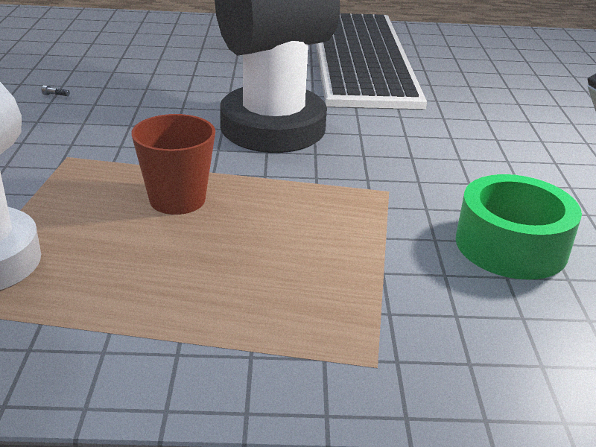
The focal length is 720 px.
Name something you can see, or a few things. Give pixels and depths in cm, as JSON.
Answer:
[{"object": "cup", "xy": [174, 168], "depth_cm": 66.0}, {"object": "bolt", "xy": [54, 91], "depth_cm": 91.2}, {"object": "keyboard", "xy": [367, 66], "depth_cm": 101.4}]

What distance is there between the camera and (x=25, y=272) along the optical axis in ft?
1.962

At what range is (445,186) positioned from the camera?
767mm

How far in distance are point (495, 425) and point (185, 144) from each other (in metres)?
0.400

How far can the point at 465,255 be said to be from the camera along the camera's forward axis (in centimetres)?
65.9

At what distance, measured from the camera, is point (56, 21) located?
1.163 m

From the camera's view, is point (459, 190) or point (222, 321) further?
point (459, 190)

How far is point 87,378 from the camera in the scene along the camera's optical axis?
20.22 inches

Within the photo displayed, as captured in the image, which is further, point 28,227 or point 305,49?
point 305,49

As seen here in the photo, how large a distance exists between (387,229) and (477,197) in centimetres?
9.1

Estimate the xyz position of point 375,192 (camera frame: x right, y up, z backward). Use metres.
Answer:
(0.081, 0.032, -0.749)

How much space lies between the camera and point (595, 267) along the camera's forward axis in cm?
65.4

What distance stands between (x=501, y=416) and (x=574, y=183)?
1.218ft

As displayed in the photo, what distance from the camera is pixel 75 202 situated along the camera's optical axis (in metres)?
0.708

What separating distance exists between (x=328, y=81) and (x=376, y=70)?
7.8 centimetres

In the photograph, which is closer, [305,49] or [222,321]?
[222,321]

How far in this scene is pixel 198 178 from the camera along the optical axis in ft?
2.234

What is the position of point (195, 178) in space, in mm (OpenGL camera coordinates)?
(-97, 42, -678)
